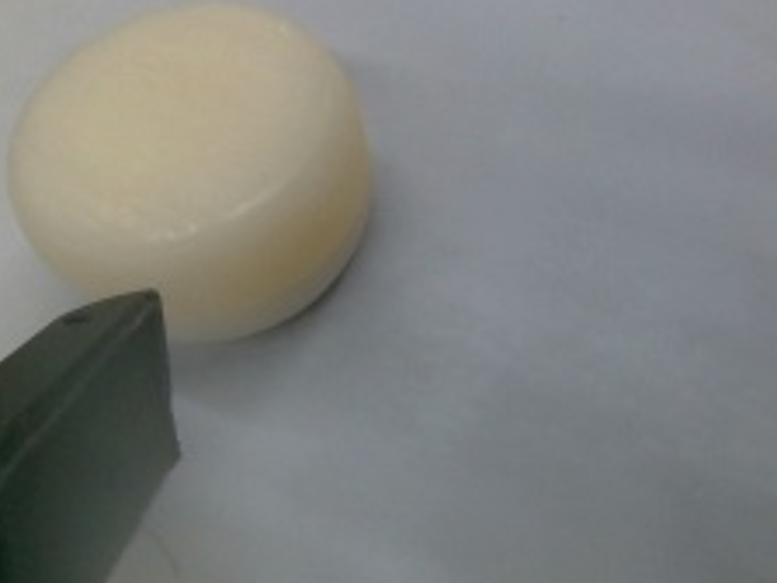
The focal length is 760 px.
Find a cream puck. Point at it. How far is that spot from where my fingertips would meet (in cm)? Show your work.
Where the fingertips would meet: pixel (495, 317), depth ≈ 11.2 cm
Cream puck: pixel (192, 189), depth ≈ 13.0 cm
Ahead = object depth - fingertip depth = 13.0 - 11.2 = 1.8 cm
Right of the fingertips ≈ -5.1 cm
Down from the fingertips ≈ -2.1 cm
Distance = sqrt(ahead^2 + right^2 + down^2) = sqrt(1.8^2 + (-5.1)^2 + (-2.1)^2) = 5.8 cm
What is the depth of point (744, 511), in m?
0.132
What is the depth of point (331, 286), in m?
0.160
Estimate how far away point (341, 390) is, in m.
0.149
